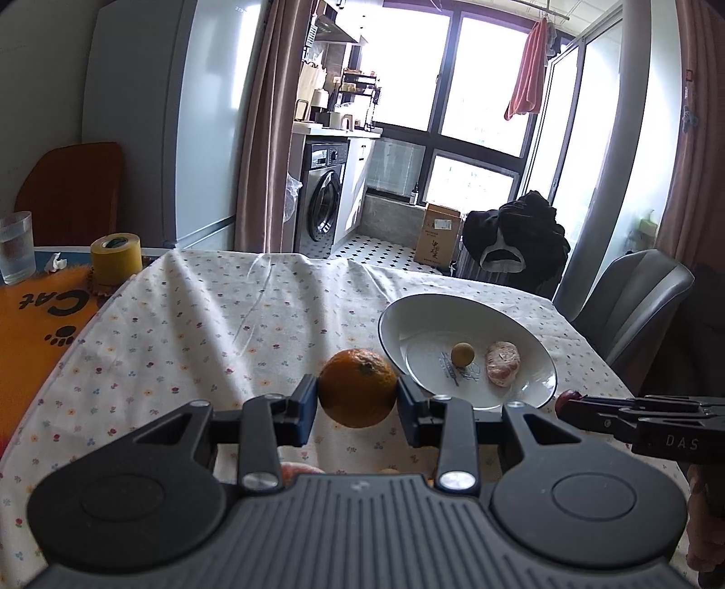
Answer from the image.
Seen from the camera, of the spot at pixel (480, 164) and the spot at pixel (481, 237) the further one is the spot at pixel (480, 164).
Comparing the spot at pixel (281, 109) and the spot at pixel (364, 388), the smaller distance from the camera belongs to the spot at pixel (364, 388).
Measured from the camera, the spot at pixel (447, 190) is 271.3 centimeters away.
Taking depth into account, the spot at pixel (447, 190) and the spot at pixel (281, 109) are 195.8 centimeters apart.
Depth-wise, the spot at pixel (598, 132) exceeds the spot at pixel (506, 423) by 108.2 centimeters.
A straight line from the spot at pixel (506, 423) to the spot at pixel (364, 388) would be 6.0 centimeters long.
